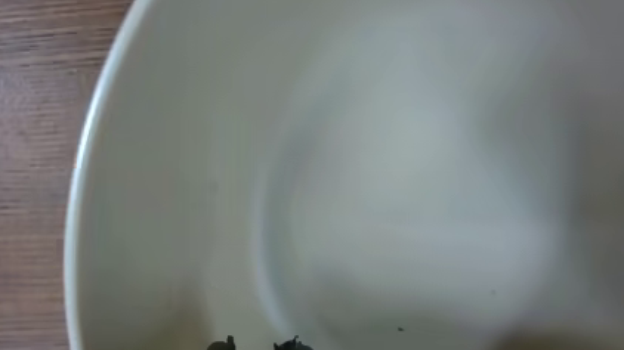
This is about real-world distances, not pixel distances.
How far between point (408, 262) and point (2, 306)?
0.15 metres

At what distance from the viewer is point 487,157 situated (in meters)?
0.15

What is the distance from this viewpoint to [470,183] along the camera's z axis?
0.15 m

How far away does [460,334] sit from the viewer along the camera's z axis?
14.5 centimetres

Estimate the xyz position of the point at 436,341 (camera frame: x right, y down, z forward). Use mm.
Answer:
(37, 50, 144)

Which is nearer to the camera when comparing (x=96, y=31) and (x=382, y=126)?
(x=382, y=126)

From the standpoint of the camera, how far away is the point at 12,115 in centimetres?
16.7

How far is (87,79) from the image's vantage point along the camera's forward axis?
0.17 m

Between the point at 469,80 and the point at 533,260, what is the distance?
5.7cm

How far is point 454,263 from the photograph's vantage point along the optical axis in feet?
0.49

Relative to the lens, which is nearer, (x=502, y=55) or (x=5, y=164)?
(x=502, y=55)

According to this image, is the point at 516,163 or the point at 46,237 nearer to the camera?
the point at 516,163

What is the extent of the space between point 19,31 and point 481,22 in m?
0.15

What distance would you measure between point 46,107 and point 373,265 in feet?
0.42

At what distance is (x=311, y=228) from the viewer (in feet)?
0.47

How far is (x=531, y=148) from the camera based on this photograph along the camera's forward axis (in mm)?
147

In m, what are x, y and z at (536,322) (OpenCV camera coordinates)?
(0.066, 0.044, 0.145)

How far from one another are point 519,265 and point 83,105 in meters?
0.16

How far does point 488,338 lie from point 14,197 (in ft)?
0.56

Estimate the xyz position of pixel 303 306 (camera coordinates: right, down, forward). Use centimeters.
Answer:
(-0.3, 3.8, 13.9)

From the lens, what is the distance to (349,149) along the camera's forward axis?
0.14 metres
